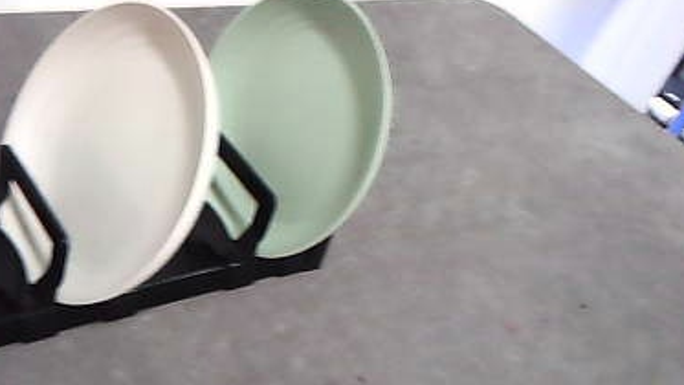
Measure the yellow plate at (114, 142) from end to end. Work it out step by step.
Actual size: about 20.3 cm
Edge pixels: (101, 301), (117, 4)
Size in pixels = sqrt((117 - 101)^2 + (301 - 4)^2) = 297 px
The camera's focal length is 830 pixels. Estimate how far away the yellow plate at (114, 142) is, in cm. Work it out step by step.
Depth = focal length * actual size / size in pixels = 830 * 20.3 / 297 = 56.7 cm
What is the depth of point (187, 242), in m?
0.640
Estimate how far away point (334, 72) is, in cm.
61.5
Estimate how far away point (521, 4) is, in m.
1.281
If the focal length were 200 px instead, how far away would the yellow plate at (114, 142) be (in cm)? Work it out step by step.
Depth = focal length * actual size / size in pixels = 200 * 20.3 / 297 = 13.7 cm
